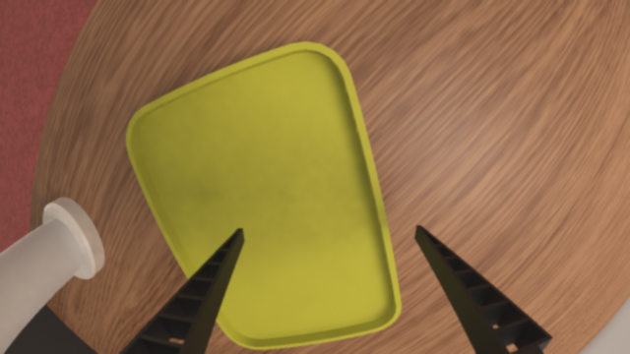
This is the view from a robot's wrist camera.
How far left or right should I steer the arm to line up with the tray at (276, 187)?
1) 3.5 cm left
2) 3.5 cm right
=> 1
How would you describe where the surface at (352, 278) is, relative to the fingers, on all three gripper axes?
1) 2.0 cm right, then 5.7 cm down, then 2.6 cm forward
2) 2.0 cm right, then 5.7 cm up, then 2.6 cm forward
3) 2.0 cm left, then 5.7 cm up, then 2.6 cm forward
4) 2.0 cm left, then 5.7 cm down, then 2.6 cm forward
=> 1
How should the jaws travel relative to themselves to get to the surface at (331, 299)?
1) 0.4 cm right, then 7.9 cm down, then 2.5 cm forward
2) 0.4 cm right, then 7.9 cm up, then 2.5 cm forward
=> 1
